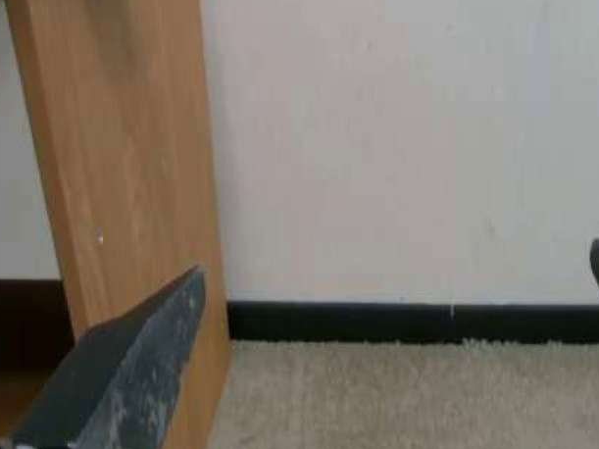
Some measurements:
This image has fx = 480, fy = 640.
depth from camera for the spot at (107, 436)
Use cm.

8.6 cm.

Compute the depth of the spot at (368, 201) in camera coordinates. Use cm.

69.2 cm.

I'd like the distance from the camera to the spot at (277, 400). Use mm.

689 mm.

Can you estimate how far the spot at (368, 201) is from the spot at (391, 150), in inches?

2.6 in.

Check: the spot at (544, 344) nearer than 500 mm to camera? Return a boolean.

False

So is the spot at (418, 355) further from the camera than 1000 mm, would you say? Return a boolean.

False

